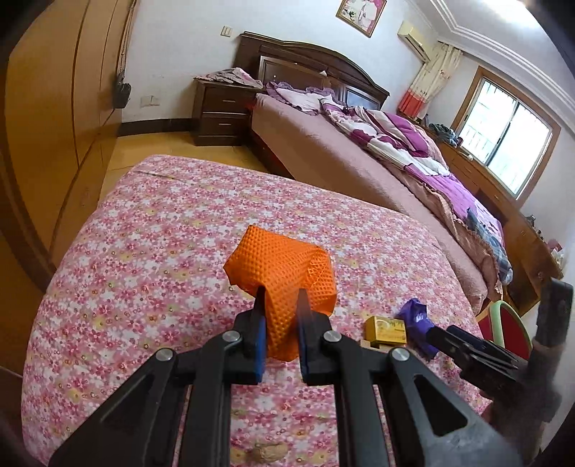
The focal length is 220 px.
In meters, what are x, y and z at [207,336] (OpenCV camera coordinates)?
(-0.058, 0.075, 0.147)

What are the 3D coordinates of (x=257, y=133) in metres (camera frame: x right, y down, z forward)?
(-0.197, -0.757, 1.475)

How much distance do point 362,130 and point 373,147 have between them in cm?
21.9

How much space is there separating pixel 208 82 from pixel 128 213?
152.4 centimetres

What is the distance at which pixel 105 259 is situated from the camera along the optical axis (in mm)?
155

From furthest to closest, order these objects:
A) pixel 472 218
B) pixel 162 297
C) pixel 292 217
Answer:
pixel 472 218
pixel 292 217
pixel 162 297

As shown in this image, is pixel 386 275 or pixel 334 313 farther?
pixel 386 275

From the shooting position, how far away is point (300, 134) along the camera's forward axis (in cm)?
112.5

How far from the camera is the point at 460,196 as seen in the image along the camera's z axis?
3.852 feet

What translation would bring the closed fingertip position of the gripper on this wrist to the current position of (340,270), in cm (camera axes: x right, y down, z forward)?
(6.2, 0.2, 11.0)

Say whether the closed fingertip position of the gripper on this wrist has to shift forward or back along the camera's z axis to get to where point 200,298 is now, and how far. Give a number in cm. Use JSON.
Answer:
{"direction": "forward", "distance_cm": 3.7}

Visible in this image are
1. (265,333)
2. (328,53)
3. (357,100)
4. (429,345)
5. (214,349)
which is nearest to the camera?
(214,349)

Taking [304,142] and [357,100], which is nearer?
[304,142]

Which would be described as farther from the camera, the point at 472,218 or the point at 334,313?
the point at 472,218

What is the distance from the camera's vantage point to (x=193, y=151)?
4.708 feet

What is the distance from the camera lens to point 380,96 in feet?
7.608

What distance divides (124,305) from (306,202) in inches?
10.29

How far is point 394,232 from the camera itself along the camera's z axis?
0.342 metres

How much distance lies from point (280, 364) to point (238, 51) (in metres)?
2.043

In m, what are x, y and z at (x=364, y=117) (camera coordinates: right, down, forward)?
(0.651, -0.976, 1.525)

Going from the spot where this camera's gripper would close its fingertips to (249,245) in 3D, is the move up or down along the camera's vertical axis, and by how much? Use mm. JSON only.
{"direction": "up", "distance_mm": 30}

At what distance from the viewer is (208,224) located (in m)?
0.229

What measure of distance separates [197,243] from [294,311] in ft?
0.469

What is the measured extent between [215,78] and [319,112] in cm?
86.7

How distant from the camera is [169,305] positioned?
15.4cm

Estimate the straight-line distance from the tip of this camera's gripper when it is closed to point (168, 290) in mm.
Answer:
103

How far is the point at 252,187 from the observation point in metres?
0.300
